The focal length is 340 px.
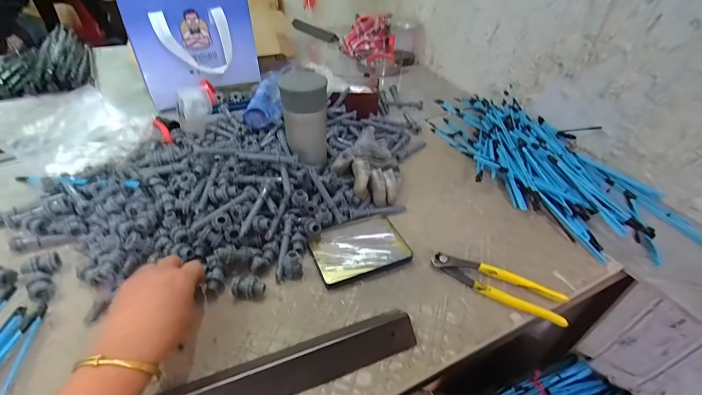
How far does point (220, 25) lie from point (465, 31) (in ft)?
1.922

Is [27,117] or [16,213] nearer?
[16,213]

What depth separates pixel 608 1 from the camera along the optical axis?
56.2cm

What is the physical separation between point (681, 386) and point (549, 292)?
1.495 ft

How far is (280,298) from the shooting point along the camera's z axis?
0.420 m

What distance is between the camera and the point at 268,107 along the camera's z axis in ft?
2.195

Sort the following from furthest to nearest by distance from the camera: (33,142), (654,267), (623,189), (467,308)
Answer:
(623,189)
(33,142)
(654,267)
(467,308)

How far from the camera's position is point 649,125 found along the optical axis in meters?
0.548

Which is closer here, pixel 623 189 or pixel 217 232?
pixel 217 232

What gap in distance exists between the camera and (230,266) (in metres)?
0.437

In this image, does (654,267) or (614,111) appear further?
(614,111)

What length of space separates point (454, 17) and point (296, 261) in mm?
782

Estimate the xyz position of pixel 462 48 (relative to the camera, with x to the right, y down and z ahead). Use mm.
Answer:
(292, -391, 891)

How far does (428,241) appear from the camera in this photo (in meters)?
0.501

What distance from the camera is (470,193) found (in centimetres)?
59.0

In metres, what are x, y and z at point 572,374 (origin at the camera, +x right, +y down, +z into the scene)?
(0.477, 0.380, 0.732)

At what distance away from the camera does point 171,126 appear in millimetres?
690

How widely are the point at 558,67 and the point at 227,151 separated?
0.641m

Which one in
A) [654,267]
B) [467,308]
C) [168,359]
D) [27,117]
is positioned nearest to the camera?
[168,359]

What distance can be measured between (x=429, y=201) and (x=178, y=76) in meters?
0.589

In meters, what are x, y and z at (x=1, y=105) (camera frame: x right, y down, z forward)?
(-0.759, -0.199, 0.738)

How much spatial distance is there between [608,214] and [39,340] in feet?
2.428

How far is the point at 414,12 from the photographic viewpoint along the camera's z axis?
3.245ft
